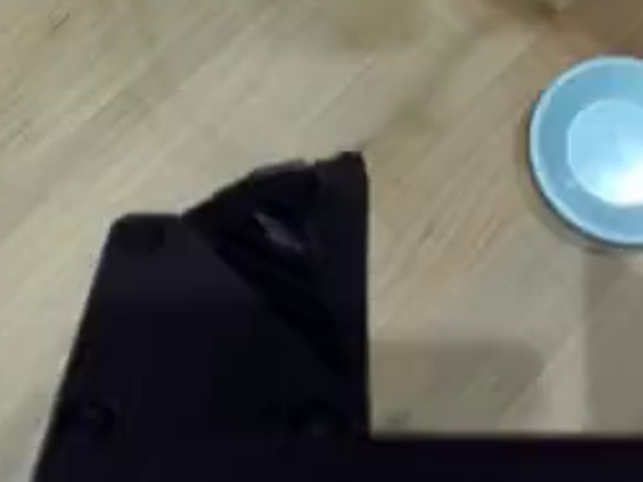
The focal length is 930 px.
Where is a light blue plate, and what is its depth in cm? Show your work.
Location: (623, 129)
Edges: (625, 57), (625, 244)
Span in pixels = 244 - 57 = 187 px
True span: about 7.9 cm
Depth = focal length * true span / span in pixels = 930 * 7.9 / 187 = 39.3 cm
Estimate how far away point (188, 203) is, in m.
0.367
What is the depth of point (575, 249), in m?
0.374
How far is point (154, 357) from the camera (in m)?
0.136
